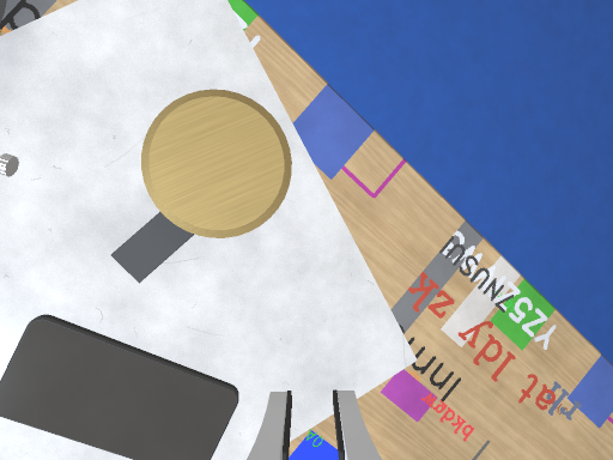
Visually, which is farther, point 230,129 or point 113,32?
point 113,32

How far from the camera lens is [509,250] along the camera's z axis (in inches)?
53.45

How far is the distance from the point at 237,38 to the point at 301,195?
0.404 feet

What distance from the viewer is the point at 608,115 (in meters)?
1.38

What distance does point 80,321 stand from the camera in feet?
0.92

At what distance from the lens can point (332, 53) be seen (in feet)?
3.91

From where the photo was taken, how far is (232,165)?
170 millimetres

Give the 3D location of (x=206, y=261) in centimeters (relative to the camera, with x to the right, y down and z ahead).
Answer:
(-7.5, 2.4, 29.1)

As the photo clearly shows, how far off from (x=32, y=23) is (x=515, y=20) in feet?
4.81

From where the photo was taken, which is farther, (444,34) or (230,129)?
(444,34)

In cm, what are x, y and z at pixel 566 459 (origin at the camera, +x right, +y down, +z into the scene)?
(24.7, 21.8, 36.6)

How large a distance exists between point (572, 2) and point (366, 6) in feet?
2.42

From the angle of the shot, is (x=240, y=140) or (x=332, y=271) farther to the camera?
(x=332, y=271)

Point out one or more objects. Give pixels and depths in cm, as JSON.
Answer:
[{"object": "block", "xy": [150, 247], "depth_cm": 26.2}, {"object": "phone", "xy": [113, 394], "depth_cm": 28.0}, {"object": "can", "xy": [216, 163], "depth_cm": 16.9}]

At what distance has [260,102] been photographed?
28.8 cm

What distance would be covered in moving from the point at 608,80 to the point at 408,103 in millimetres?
762

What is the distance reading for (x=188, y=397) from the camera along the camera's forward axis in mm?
289

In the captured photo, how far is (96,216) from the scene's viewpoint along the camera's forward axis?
0.28m
